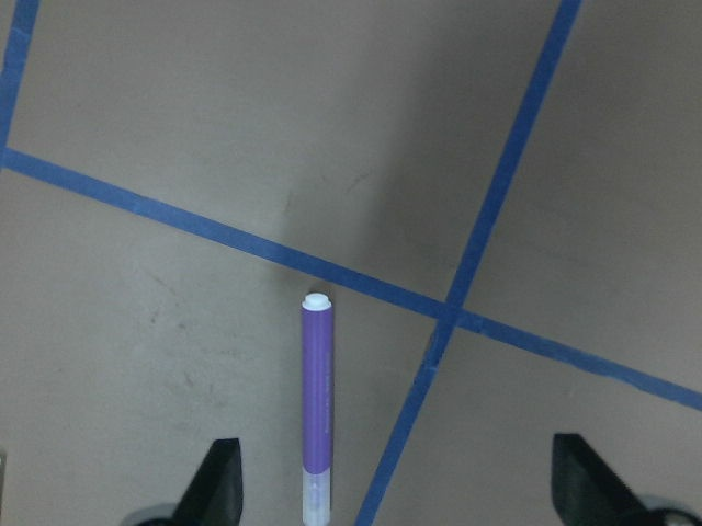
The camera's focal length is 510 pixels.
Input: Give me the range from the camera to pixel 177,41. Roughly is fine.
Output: 241 millimeters
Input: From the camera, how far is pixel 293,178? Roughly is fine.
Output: 257 millimeters
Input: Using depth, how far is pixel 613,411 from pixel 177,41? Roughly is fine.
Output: 307 millimeters
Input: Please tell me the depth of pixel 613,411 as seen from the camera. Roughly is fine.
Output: 294 millimeters
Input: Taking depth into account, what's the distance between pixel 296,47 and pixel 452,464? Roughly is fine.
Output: 241 millimeters
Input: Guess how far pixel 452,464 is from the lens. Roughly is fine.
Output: 295 millimeters
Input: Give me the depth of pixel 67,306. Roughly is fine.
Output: 264 millimeters
